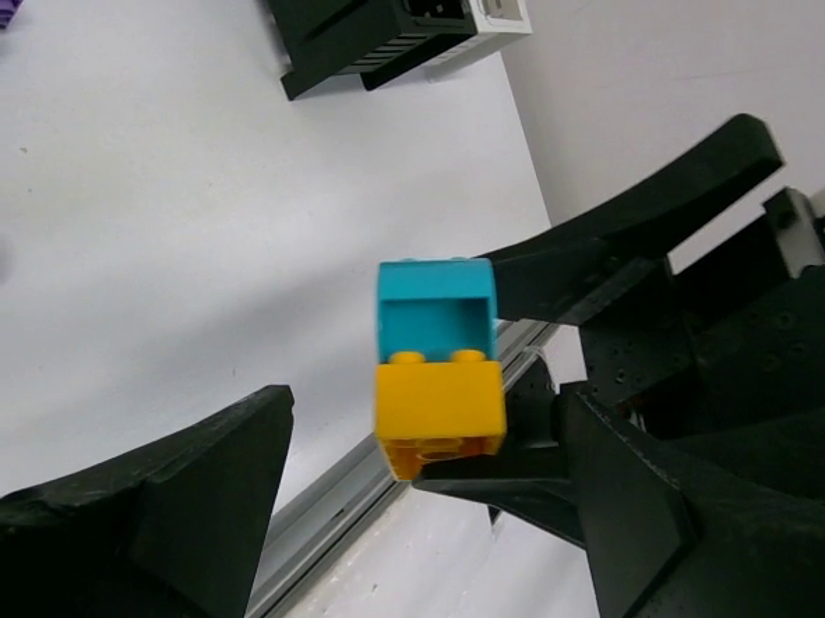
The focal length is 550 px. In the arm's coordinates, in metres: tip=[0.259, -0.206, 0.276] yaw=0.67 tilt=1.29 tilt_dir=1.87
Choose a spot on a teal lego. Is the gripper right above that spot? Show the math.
Teal lego: pixel (436, 303)
Going straight down, the gripper lands at: (424, 401)
Offset right in the picture ≈ -0.001 m
Offset up in the picture ≈ 0.026 m
Picture right, in the arm's axes = (cos(yaw), sin(yaw)) = (cos(0.67), sin(0.67)) = (0.784, 0.621)
Picture up, in the arm's axes = (-sin(yaw), cos(yaw)) = (-0.621, 0.784)
Move = offset right × picture right + offset up × picture up = -0.001 × (0.784, 0.621) + 0.026 × (-0.621, 0.784) = (-0.017, 0.020) m
Target = tip + move = (0.259, -0.206) + (-0.017, 0.020) = (0.242, -0.186) m
Distance to move = √((-0.017)² + 0.020²) = 0.026 m
Lined up (within 0.02 m)? 0.026 ≥ 0.02, so no
